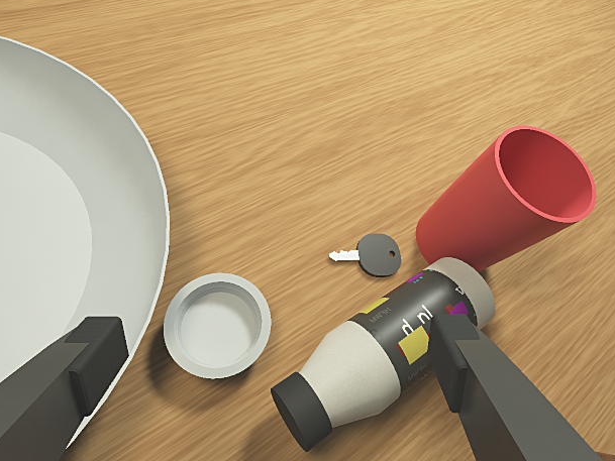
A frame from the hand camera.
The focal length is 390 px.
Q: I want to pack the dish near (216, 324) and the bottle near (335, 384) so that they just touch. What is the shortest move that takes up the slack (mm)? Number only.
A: 15
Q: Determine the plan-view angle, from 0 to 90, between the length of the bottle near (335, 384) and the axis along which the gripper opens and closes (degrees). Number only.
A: 33
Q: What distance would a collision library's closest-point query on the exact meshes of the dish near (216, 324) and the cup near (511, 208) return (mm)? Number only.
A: 106
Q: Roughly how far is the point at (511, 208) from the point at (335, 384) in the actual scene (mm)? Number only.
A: 112
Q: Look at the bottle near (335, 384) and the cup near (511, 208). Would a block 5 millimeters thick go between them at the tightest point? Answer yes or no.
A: yes
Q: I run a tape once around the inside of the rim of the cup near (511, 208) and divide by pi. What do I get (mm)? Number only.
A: 50
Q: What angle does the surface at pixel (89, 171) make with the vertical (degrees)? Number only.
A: 61
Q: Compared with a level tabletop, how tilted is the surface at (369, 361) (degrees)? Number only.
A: 4
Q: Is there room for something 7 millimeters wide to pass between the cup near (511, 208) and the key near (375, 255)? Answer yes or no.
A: yes
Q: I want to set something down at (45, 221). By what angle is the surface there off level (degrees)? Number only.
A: 0
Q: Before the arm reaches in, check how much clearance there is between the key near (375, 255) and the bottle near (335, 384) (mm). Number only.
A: 13
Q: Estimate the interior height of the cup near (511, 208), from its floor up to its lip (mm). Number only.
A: 84
